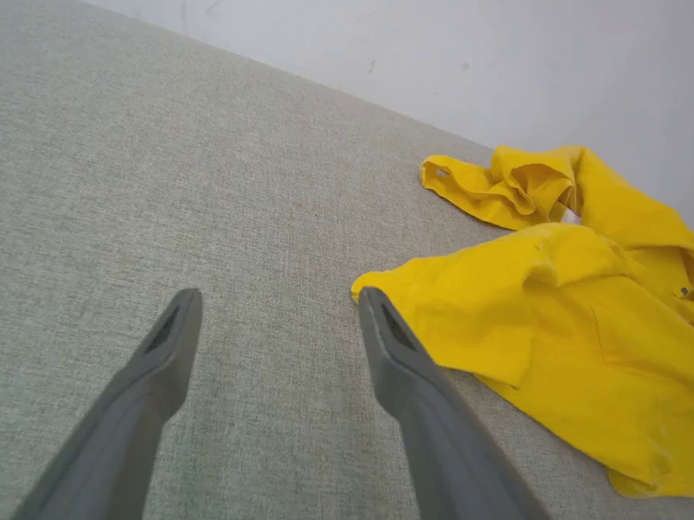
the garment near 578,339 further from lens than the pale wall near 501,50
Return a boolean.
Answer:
False
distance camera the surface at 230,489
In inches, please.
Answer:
The surface at 230,489 sits about 5.0 in away.
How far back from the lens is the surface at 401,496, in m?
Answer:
0.153 m or so.
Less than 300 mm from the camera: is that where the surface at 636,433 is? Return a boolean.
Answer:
True
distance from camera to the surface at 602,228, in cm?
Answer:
27.5 cm.
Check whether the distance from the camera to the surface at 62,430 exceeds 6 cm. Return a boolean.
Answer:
True
